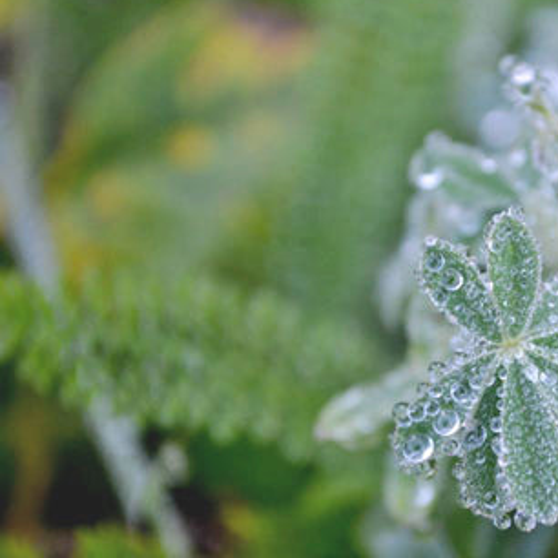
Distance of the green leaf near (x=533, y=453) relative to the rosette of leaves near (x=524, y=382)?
10 millimetres
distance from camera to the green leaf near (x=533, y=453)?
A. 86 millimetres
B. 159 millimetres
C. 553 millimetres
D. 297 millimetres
B.
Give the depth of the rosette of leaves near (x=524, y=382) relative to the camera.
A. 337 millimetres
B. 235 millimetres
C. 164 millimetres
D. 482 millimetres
C.
